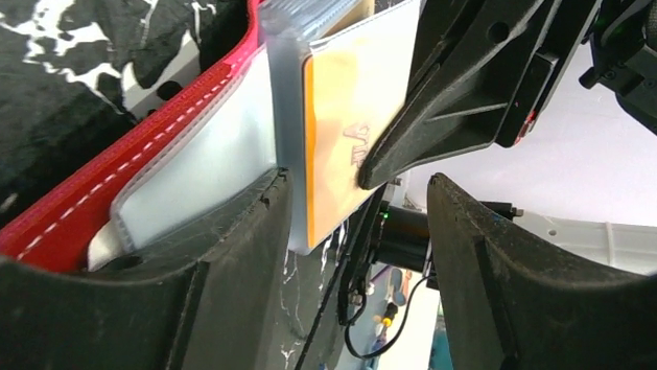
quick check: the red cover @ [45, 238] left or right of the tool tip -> left
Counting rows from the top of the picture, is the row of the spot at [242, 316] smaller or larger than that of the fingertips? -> larger
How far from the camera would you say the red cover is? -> 73mm
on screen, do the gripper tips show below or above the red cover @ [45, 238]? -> above
